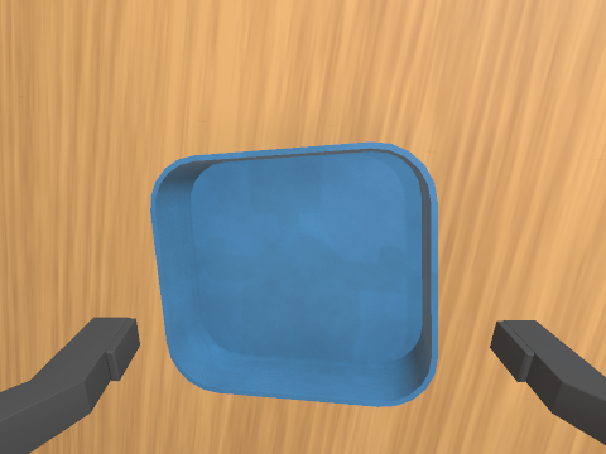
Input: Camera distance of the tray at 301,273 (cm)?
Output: 25.8 cm.
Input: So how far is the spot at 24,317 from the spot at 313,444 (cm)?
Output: 28.0 cm.
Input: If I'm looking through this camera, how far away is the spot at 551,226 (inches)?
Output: 8.8 in.
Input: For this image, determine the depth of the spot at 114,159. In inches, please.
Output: 10.9 in.
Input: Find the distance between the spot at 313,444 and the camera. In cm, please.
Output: 28.2 cm.
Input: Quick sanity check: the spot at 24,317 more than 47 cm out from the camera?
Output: No.
